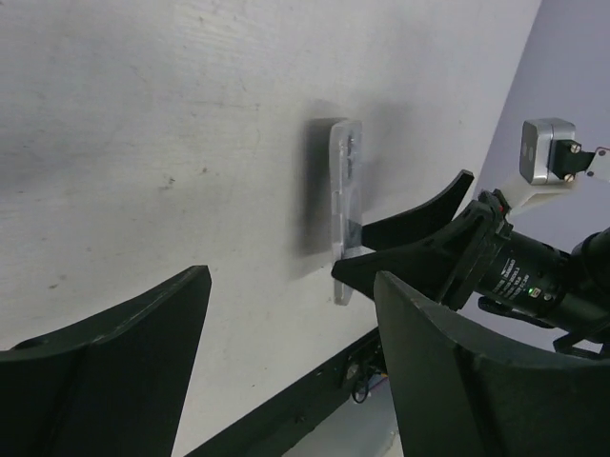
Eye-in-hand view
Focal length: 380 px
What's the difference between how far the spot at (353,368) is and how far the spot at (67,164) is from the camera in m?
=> About 0.377 metres.
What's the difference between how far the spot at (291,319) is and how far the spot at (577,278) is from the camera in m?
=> About 0.128 metres.
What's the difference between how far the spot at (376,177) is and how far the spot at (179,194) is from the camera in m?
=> About 0.177 metres.
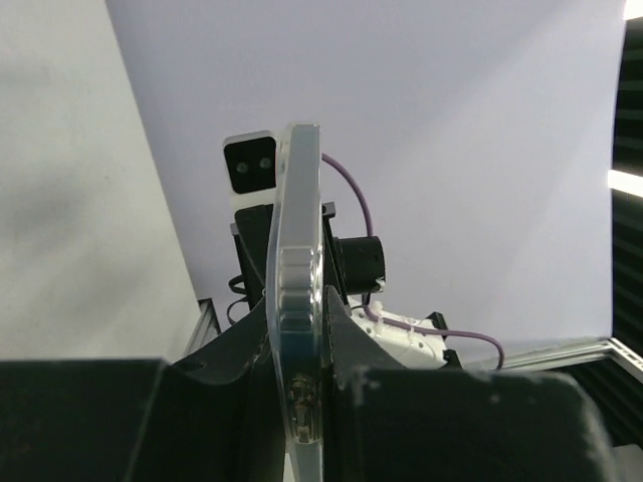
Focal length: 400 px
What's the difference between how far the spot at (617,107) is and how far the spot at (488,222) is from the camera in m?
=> About 1.382 metres.
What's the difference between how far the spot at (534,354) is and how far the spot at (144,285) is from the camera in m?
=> About 0.396 metres.
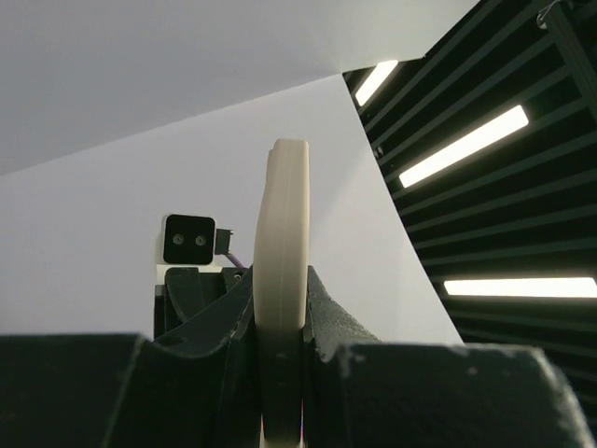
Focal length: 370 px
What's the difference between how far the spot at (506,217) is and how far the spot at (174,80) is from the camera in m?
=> About 1.422 metres.
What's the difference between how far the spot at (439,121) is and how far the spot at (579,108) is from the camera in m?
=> About 0.793 metres.
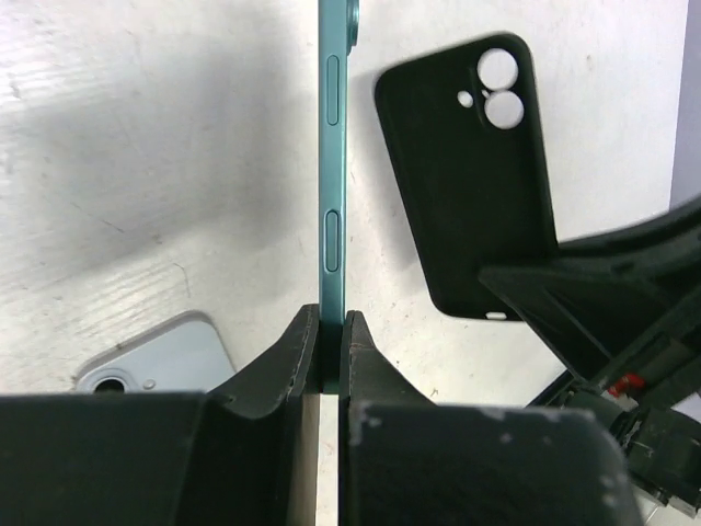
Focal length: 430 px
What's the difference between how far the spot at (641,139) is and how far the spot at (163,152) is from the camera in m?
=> About 0.253 metres.
